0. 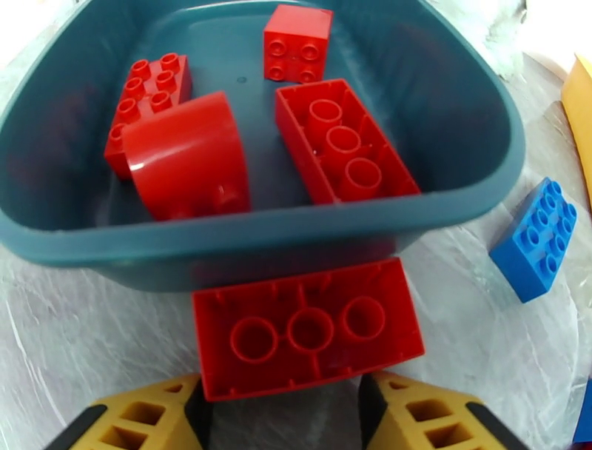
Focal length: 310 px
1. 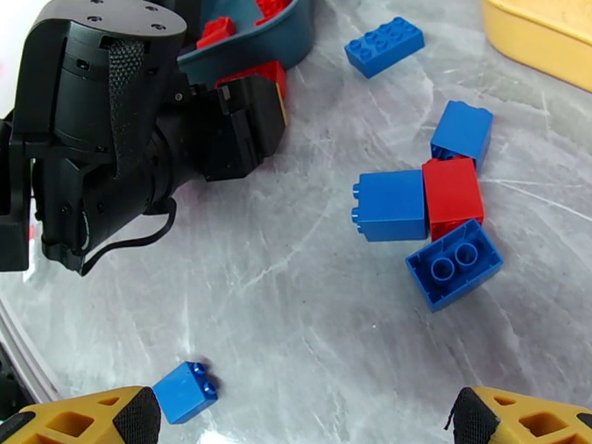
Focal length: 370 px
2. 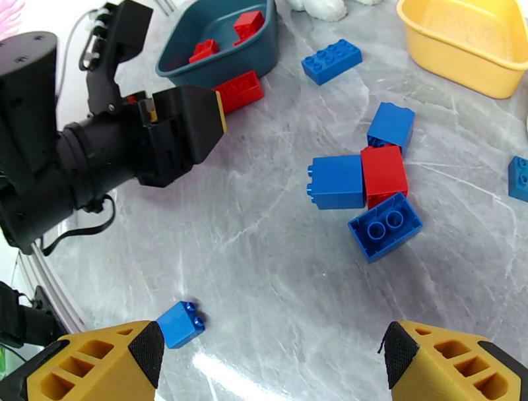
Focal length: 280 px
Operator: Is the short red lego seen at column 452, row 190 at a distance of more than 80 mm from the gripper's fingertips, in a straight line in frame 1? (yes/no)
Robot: yes
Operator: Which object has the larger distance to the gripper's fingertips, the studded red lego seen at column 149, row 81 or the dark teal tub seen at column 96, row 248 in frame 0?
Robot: the studded red lego
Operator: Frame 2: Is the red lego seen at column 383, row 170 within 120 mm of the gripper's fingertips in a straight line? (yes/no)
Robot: no
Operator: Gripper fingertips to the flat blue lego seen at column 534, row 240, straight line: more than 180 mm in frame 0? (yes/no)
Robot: no
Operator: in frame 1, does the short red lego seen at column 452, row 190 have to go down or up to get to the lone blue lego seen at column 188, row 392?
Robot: down
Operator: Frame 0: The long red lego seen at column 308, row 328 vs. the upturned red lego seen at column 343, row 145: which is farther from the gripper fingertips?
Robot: the upturned red lego
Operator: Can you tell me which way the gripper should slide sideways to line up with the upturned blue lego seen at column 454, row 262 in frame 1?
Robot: right
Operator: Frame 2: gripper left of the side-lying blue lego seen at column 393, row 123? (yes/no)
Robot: yes
